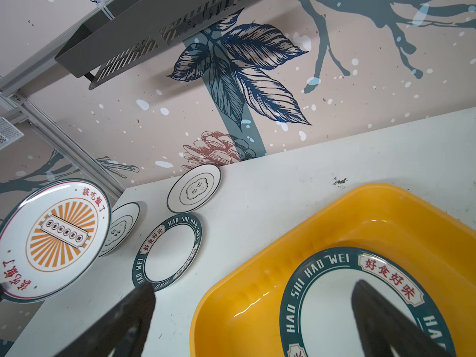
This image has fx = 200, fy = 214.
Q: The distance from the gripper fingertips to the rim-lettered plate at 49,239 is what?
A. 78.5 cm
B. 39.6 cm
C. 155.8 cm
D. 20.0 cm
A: B
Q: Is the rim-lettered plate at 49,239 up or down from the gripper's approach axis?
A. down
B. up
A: A
